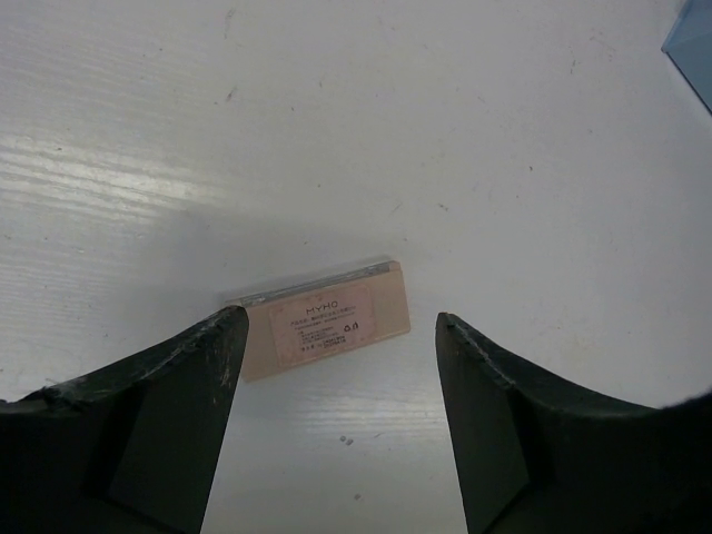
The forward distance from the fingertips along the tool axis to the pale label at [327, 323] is 2.1 inches.
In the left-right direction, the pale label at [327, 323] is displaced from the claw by 0.4 inches to the left.
